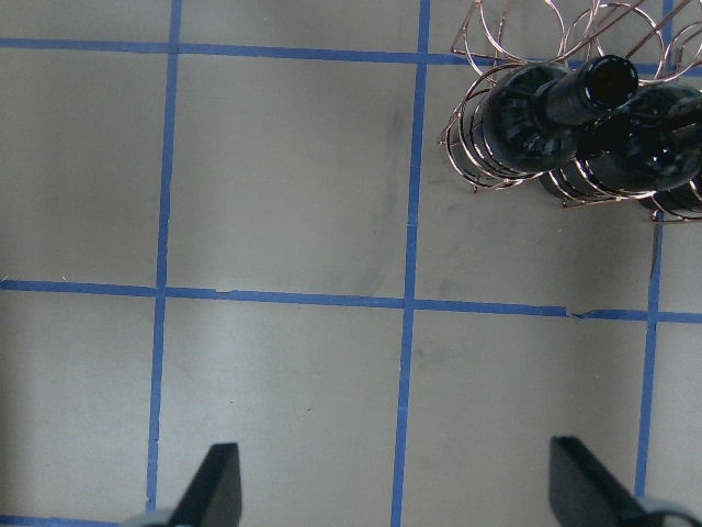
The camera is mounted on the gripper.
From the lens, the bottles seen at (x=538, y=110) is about 12 in away.
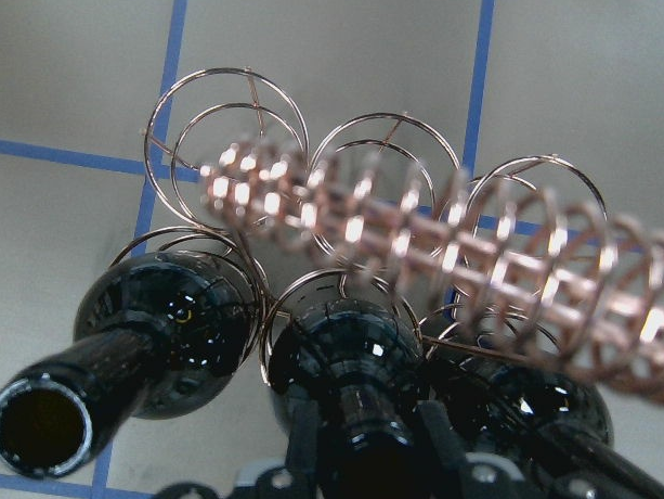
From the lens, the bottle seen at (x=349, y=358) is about 8 in away.
